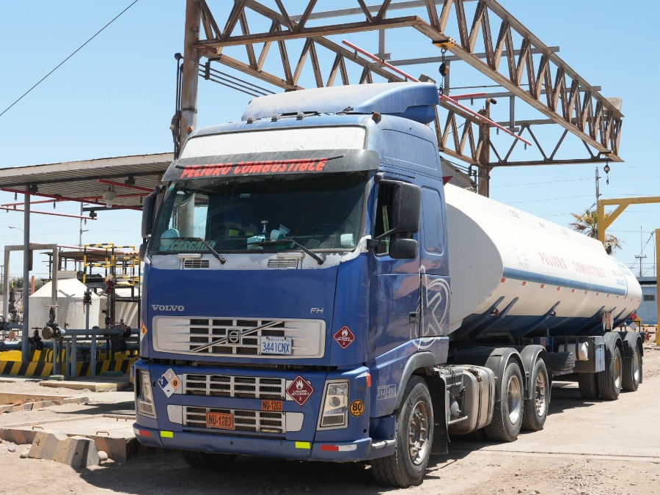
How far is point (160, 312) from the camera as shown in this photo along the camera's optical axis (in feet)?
27.2

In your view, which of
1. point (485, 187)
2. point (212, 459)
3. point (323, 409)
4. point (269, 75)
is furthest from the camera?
point (485, 187)

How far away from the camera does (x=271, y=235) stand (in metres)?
8.11

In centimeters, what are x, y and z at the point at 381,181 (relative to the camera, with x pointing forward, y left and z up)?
(827, -48, 61)

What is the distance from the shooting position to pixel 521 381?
473 inches

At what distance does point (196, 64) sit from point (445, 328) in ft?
22.8

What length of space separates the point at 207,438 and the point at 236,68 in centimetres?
899

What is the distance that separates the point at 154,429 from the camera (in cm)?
838

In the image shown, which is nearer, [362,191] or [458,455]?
[362,191]

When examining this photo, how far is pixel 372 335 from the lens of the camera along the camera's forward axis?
7.97 metres

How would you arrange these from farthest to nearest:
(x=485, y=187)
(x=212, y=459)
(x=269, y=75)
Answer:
(x=485, y=187), (x=269, y=75), (x=212, y=459)

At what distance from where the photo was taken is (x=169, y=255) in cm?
835

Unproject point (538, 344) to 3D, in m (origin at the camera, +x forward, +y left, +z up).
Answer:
(14.05, -3.28, -1.52)

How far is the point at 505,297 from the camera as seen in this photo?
11668 mm

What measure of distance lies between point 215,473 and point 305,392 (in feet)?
6.96

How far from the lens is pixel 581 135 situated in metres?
22.9

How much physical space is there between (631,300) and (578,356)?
14.6 feet

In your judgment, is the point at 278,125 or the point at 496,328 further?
the point at 496,328

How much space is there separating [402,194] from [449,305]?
2.31m

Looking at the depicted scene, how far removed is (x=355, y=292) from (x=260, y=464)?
3.07 m

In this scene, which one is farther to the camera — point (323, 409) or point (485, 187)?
point (485, 187)

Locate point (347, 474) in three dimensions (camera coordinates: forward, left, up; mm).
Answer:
(9194, -177, -2332)

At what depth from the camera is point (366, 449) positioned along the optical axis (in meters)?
7.82
